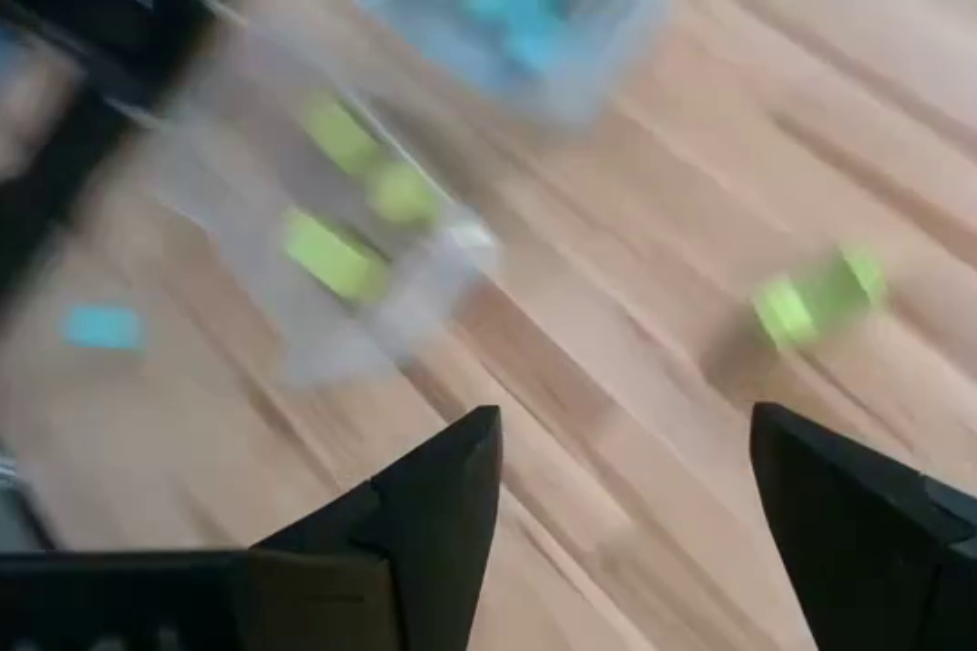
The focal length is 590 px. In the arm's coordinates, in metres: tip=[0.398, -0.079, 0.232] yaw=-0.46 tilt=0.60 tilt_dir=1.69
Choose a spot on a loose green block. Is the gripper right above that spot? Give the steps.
Loose green block: at (818, 297)
Going straight down, the gripper lands at: (745, 412)
Gap right in the picture ≈ 0.041 m
Gap up in the picture ≈ 0.062 m
Picture right, in the arm's axes = (cos(yaw), sin(yaw)) = (cos(-0.46), sin(-0.46)) = (0.896, -0.444)
Picture up, in the arm's axes = (-sin(yaw), cos(yaw)) = (0.444, 0.896)
Move = gap right × picture right + gap up × picture up = 0.041 × (0.896, -0.444) + 0.062 × (0.444, 0.896) = (0.064, 0.037) m
Target = tip + move = (0.398, -0.079) + (0.064, 0.037) = (0.462, -0.042) m
Length of the move = √(0.064² + 0.037²) = 0.074 m
Lined up (within 0.02 m)? 0.074 ≥ 0.02, so no
